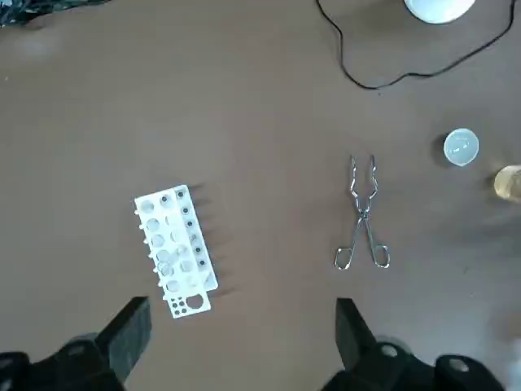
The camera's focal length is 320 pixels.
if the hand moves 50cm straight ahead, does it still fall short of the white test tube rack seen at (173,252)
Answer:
No.
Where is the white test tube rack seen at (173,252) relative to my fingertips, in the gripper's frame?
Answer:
Left: 14.9cm, then down: 8.9cm, then forward: 37.5cm.
